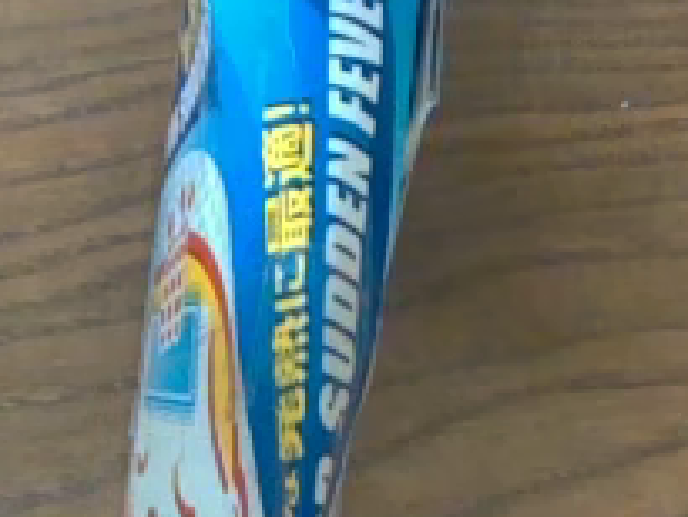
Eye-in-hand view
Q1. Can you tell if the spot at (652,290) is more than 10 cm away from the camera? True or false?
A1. True

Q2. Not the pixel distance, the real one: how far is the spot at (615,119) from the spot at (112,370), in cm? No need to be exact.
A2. 11 cm

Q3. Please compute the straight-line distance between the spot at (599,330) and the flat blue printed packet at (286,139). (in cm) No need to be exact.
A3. 13 cm

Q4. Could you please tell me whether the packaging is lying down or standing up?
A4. It is lying down.

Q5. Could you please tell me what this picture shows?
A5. It shows a close-up of a blue printed packet with Japanese and English lettering, lying on a brown wood-grain surface.

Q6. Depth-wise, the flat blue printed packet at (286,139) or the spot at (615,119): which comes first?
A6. The flat blue printed packet at (286,139)

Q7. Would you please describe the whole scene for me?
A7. A shiny, mostly blue packet with yellow Japanese characters, white English capitals and a white panel with a red and yellow graphic runs from the top of the view to the bottom. It rests on a brown surface with darker wood-grain streaks. The surface is otherwise almost bare, and the image is slightly blurry.

